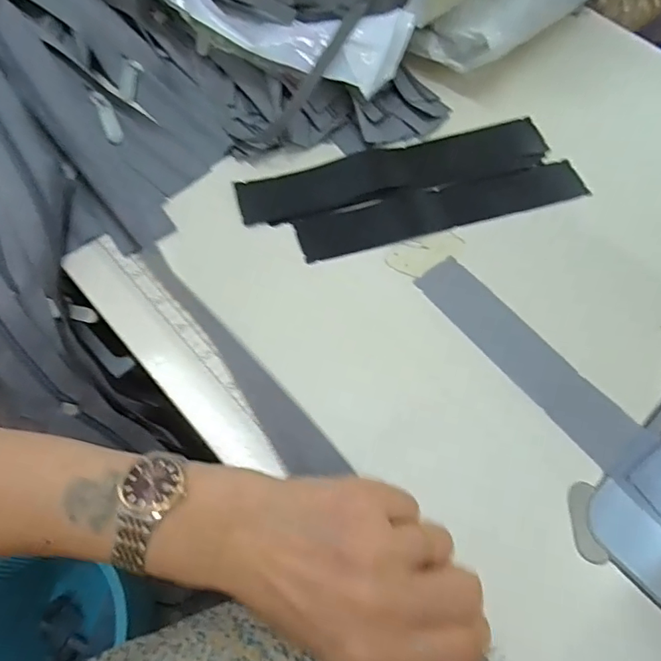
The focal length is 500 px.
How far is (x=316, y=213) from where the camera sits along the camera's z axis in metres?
0.358

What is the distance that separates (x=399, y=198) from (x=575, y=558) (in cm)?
25.7

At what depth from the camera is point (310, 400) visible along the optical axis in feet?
1.038

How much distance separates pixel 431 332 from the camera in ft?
1.045

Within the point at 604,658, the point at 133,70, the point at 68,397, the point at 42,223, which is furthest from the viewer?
the point at 133,70

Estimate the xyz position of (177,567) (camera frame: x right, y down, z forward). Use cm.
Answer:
(-6.8, 10.6, 22.2)

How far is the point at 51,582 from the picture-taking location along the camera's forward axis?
0.852m

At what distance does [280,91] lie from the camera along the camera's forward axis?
1.210ft

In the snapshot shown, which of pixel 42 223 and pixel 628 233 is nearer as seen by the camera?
pixel 42 223

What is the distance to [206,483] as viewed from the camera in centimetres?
23.2

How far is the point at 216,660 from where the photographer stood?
0.394 m

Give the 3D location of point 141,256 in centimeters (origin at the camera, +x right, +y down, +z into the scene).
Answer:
(-12.8, -5.0, 33.4)

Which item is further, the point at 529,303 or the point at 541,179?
the point at 541,179

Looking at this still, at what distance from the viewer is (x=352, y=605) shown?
196 millimetres

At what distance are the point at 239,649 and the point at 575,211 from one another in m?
0.428

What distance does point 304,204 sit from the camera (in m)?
0.360

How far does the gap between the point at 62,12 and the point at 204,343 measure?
0.300 meters

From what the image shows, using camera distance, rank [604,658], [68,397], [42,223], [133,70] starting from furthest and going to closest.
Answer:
[133,70]
[68,397]
[42,223]
[604,658]

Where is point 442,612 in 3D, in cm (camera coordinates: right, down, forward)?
(4.6, 11.5, 20.2)

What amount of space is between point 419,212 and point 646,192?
17.8 cm

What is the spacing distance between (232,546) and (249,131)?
29.5 cm

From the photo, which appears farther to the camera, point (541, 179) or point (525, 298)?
point (541, 179)

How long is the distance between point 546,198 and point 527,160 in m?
0.036
